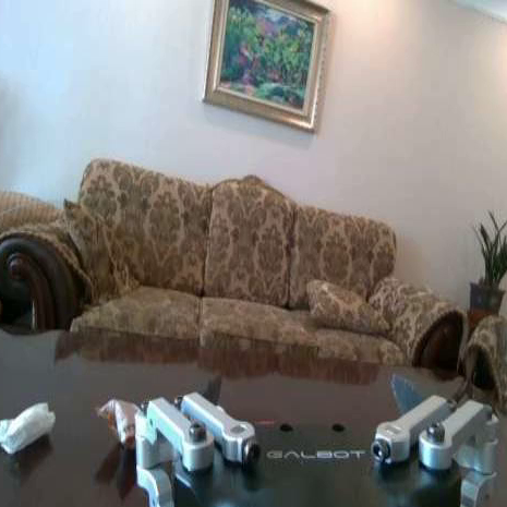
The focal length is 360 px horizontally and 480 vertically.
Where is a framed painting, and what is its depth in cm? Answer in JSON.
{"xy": [265, 61], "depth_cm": 238.9}
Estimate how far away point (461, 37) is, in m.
2.724
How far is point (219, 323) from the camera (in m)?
1.606
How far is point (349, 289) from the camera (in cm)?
230.7
